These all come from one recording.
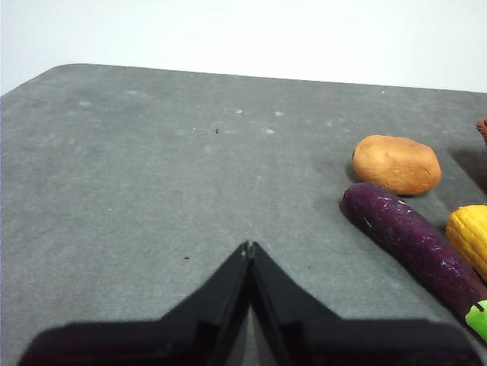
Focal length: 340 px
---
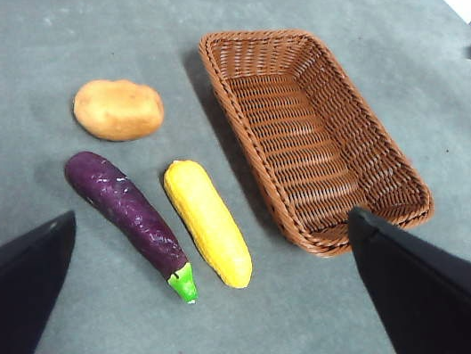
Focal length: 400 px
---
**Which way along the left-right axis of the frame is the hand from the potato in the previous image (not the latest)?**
left

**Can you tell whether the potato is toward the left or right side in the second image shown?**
left

